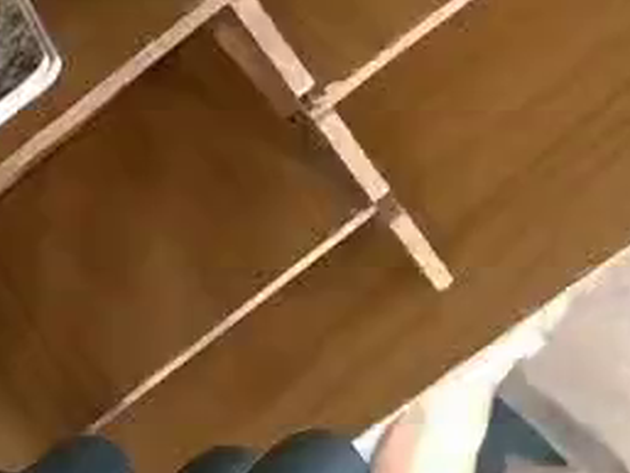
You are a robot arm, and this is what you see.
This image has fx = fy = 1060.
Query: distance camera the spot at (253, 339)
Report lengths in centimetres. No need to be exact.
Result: Relative to the camera, the spot at (253, 339) sits at a depth of 21 cm.
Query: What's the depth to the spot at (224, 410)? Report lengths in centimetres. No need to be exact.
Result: In this image, the depth of the spot at (224, 410) is roughly 21 cm.
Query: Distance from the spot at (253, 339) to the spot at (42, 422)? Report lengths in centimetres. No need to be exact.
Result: The distance of the spot at (42, 422) from the spot at (253, 339) is about 5 cm.
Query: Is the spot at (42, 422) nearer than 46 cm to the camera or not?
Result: Yes
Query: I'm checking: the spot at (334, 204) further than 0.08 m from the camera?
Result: Yes
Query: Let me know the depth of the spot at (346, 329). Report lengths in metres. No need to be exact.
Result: In this image, the depth of the spot at (346, 329) is roughly 0.21 m.
